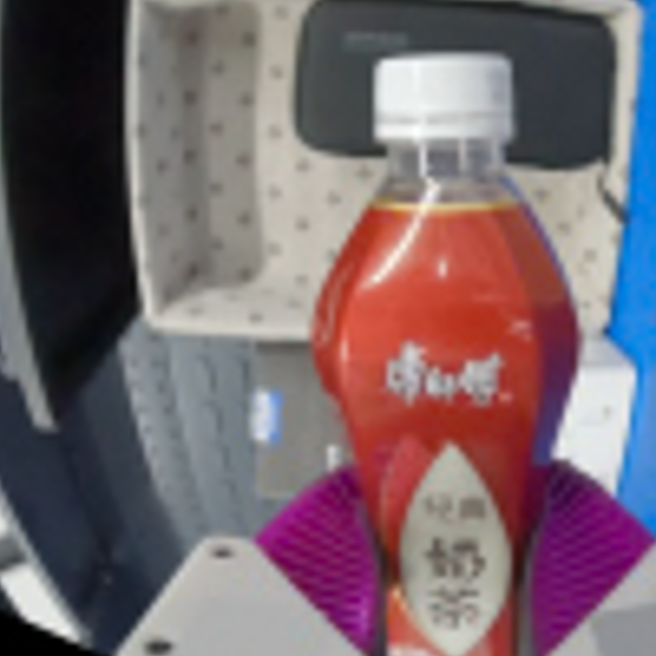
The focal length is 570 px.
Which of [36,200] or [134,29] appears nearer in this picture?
[134,29]

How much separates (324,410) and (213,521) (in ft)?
1.647

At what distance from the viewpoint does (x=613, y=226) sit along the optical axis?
1.195 feet

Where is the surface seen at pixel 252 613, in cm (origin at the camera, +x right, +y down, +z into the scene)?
(-1.4, 4.7, 8.5)

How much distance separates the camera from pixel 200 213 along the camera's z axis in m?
0.463

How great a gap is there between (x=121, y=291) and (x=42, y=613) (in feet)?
2.386

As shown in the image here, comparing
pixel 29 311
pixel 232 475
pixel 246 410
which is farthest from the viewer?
pixel 232 475

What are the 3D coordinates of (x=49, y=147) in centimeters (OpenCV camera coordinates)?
(-23.5, -13.2, 41.2)

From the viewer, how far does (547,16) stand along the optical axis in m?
0.312

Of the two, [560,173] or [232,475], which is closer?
[560,173]

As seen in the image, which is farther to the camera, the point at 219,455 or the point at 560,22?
the point at 219,455

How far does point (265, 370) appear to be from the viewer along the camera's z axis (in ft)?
1.626

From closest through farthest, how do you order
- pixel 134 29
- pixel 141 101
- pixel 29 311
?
pixel 134 29, pixel 141 101, pixel 29 311

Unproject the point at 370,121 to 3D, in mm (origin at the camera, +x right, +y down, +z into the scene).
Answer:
(24, -130, 347)

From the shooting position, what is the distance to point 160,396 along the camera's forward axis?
781 millimetres

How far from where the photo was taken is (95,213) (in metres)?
0.523

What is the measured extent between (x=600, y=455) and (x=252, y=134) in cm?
36.0

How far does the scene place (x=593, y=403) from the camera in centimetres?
36.1

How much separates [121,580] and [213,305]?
823 millimetres

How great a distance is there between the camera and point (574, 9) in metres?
0.313

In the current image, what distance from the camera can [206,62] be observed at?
413 mm

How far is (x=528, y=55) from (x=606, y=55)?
0.191 feet

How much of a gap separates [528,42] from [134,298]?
49.0cm
